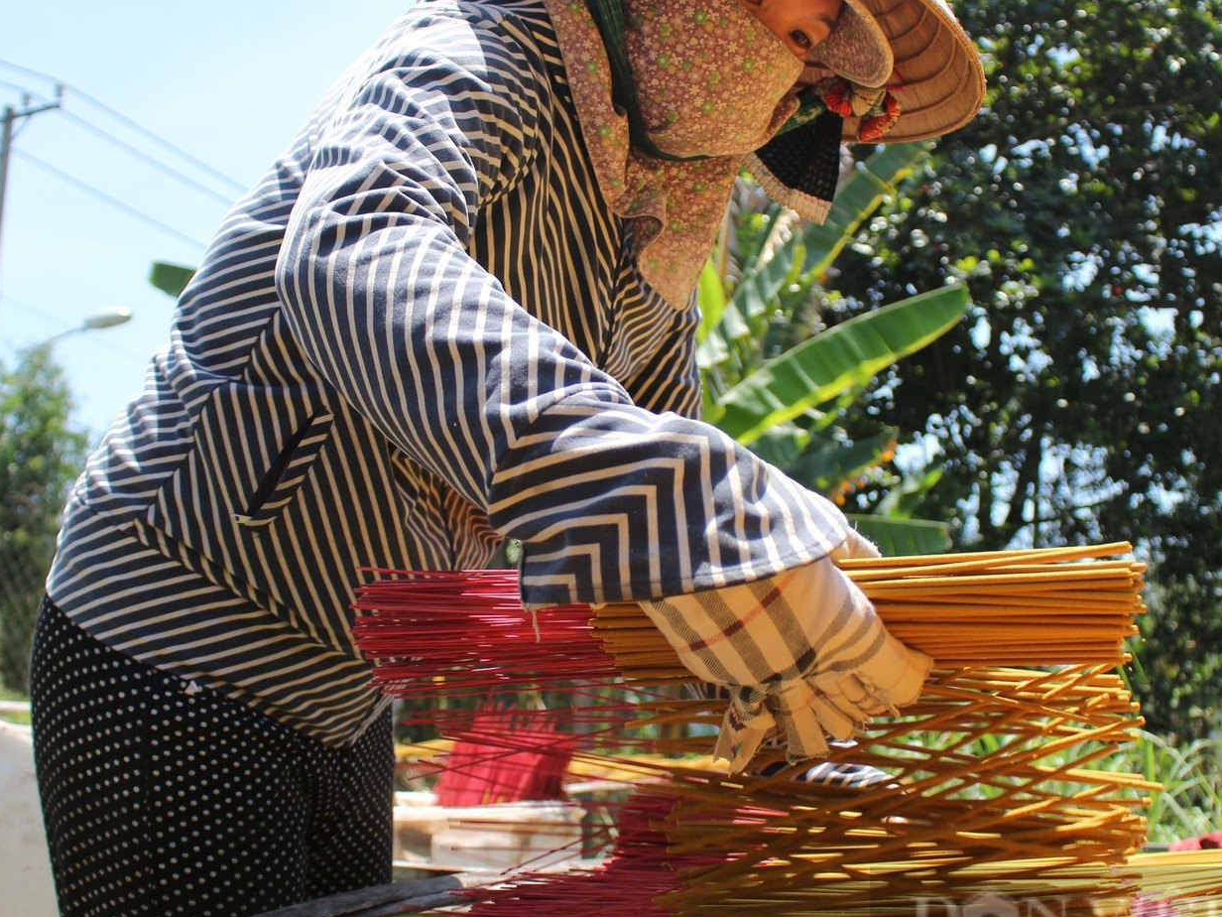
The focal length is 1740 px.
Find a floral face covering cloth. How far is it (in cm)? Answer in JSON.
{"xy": [670, 85], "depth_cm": 116.7}
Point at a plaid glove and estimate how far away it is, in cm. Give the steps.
Location: (791, 657)
Endpoints: (646, 615), (921, 681)
Apparent size = sqrt((921 - 646)^2 + (681 - 615)^2) = 283 px
Physical size: about 14.0 cm
Distance = focal length * physical size / apparent size = 1740 * 14.0 / 283 = 86.1 cm
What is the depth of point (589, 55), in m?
1.138
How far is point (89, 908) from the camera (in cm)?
111.0
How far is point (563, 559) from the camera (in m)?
0.819
